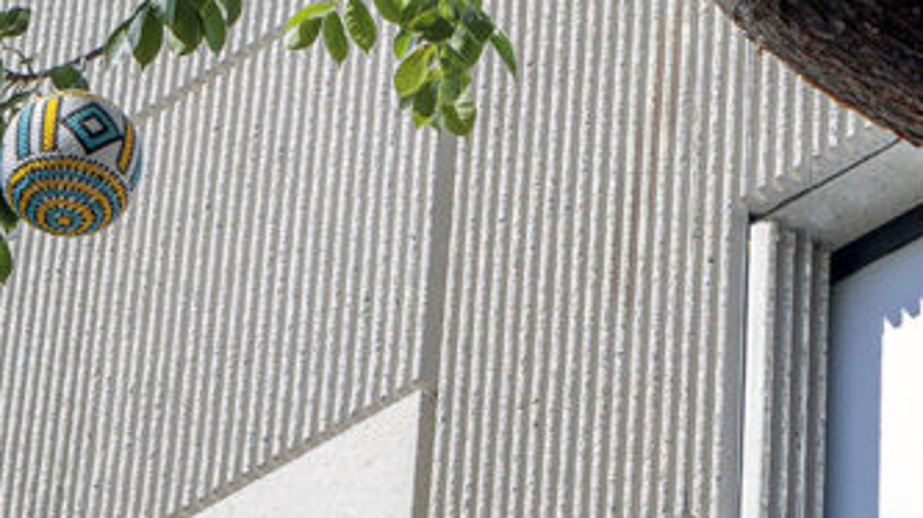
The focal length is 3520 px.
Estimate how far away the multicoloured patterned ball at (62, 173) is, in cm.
416.0
